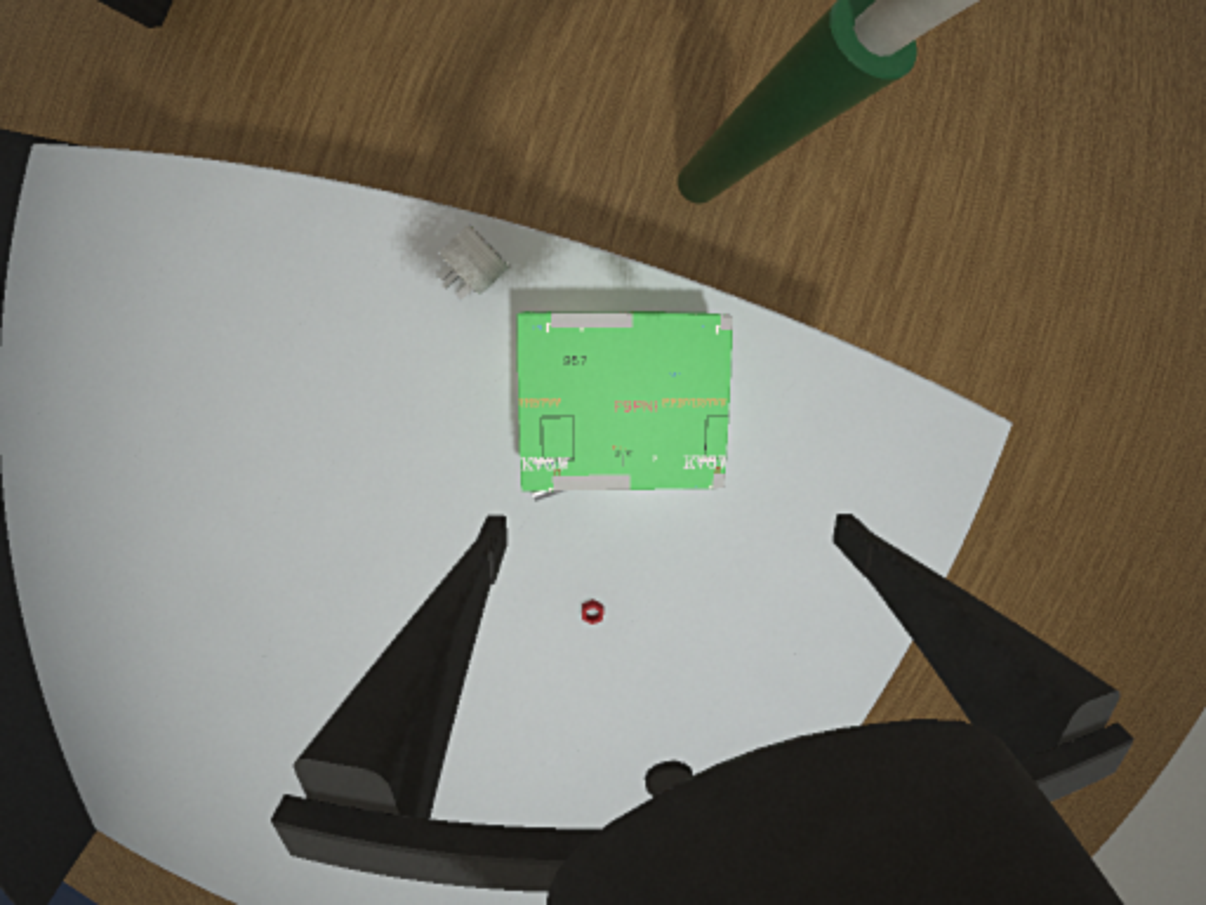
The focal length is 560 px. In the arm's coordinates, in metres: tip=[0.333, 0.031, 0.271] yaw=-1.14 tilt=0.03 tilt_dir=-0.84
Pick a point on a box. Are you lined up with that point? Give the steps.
Box: pixel (623, 399)
Spot straight below the gripper: (616, 395)
Error right in the picture ≈ 0.005 m
Error up in the picture ≈ -0.002 m
Picture right, in the arm's axes = (cos(yaw), sin(yaw)) = (cos(-1.14), sin(-1.14)) = (0.418, -0.909)
Picture up, in the arm's axes = (-sin(yaw), cos(yaw)) = (0.909, 0.418)
Move = error right × picture right + error up × picture up = 0.005 × (0.418, -0.909) + (-0.002) × (0.909, 0.418) = (0.000, -0.005) m
Target = tip + move = (0.333, 0.031) + (0.000, -0.005) = (0.333, 0.026) m
Length of the move = √(0.000² + (-0.005)²) = 0.005 m
Lined up (within 0.02 m)? 0.005 < 0.02, so yes
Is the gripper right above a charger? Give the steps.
Charger: pixel (472, 262)
Spot straight below the gripper: (616, 395)
Error right in the picture ≈ -0.103 m
Error up in the picture ≈ 0.092 m
Picture right, in the arm's axes = (cos(yaw), sin(yaw)) = (cos(-1.14), sin(-1.14)) = (0.418, -0.909)
Picture up, in the arm's axes = (-sin(yaw), cos(yaw)) = (0.909, 0.418)
Move = error right × picture right + error up × picture up = -0.103 × (0.418, -0.909) + 0.092 × (0.909, 0.418) = (0.041, 0.132) m
Target = tip + move = (0.333, 0.031) + (0.041, 0.132) = (0.374, 0.163) m
Length of the move = √(0.041² + 0.132²) = 0.138 m
Lined up (within 0.02 m)? 0.138 ≥ 0.02, so no
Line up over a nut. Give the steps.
Nut: pixel (592, 618)
Spot straight below the gripper: (616, 395)
Error right in the picture ≈ -0.011 m
Error up in the picture ≈ -0.214 m
Picture right, in the arm's axes = (cos(yaw), sin(yaw)) = (cos(-1.14), sin(-1.14)) = (0.418, -0.909)
Picture up, in the arm's axes = (-sin(yaw), cos(yaw)) = (0.909, 0.418)
Move = error right × picture right + error up × picture up = -0.011 × (0.418, -0.909) + (-0.214) × (0.909, 0.418) = (-0.199, -0.079) m
Target = tip + move = (0.333, 0.031) + (-0.199, -0.079) = (0.134, -0.048) m
Length of the move = √((-0.199)² + (-0.079)²) = 0.214 m
Already lined up (within 0.02 m)? 0.214 ≥ 0.02, so no
